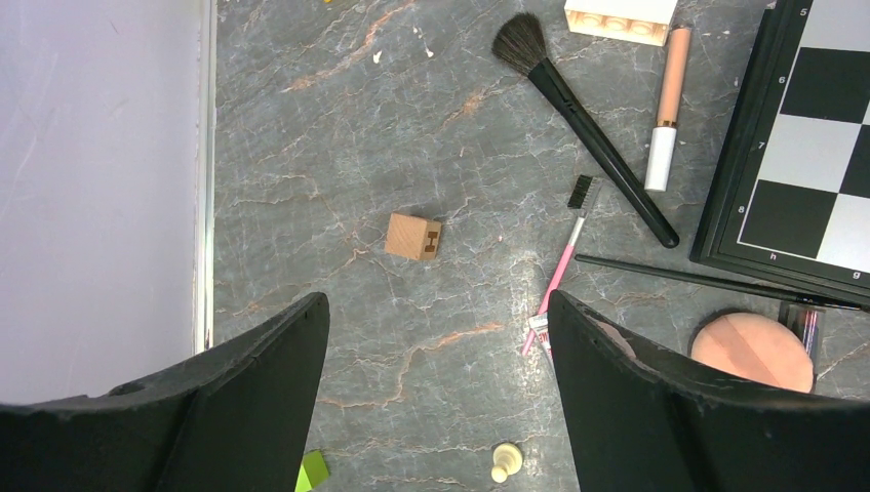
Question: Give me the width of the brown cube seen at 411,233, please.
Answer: Roughly 3.8 cm.

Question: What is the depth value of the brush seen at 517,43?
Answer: Roughly 30.6 cm.

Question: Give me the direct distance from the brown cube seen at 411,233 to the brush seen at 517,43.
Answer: Roughly 15.1 cm.

